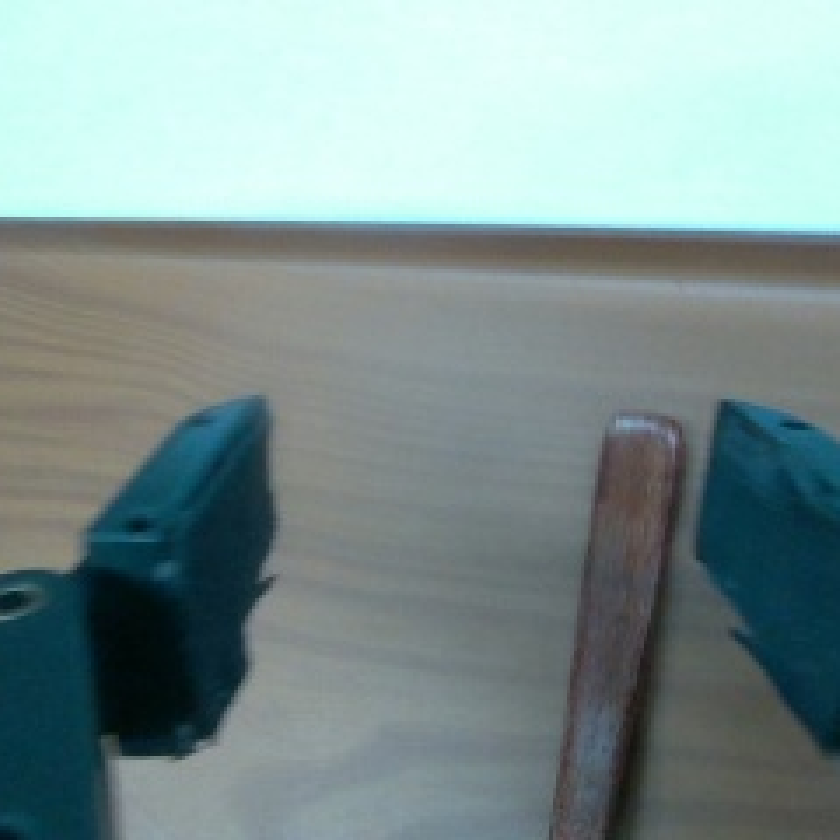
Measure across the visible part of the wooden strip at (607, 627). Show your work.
True span ≈ 1.3 cm
Endpoints: (579, 623), (648, 633)
Apparent span = √((648 − 579)² + (633 − 623)²) = 70 px
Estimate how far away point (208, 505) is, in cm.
7.6
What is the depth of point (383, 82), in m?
0.248
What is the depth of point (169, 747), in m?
0.075
